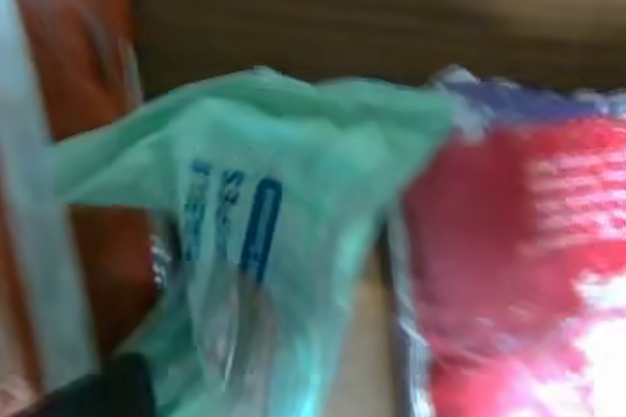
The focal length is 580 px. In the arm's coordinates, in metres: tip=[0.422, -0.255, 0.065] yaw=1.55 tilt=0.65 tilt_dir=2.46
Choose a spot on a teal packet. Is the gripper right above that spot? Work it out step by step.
Teal packet: at (266, 162)
Spot straight below the gripper: (328, 343)
Offset right in the image ≈ -0.014 m
Offset up in the image ≈ 0.040 m
Image right, in the arm's axes = (cos(yaw), sin(yaw)) = (cos(1.55), sin(1.55)) = (0.021, 1.000)
Image up, in the arm's axes = (-sin(yaw), cos(yaw)) = (-1.000, 0.021)
Move = offset right * image right + offset up * image up = -0.014 * (0.021, 1.000) + 0.040 * (-1.000, 0.021) = (-0.040, -0.013) m
New position = tip + move = (0.422, -0.255) + (-0.040, -0.013) = (0.382, -0.268) m
Distance to move = sqrt((-0.040)^2 + (-0.013)^2) = 0.042 m
Lined up (within 0.02 m)? 0.042 >= 0.02, so no
